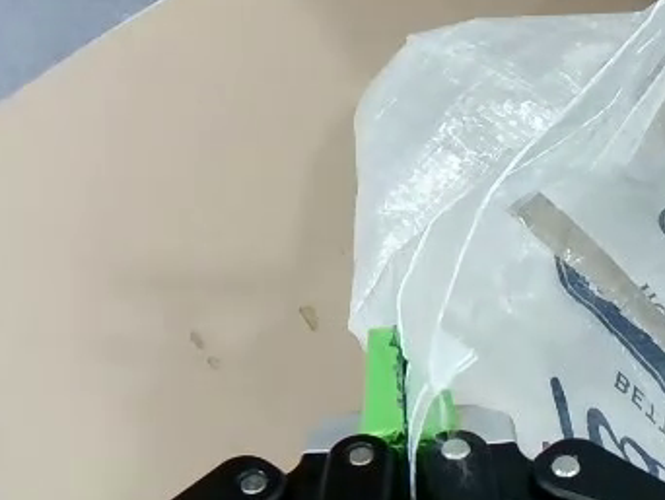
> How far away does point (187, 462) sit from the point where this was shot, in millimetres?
360 mm
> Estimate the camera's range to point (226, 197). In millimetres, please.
367 mm
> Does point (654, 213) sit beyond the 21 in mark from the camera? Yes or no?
no
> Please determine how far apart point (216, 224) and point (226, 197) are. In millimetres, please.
15 mm
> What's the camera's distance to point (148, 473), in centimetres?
36.0 cm
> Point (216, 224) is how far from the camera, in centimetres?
36.6 cm
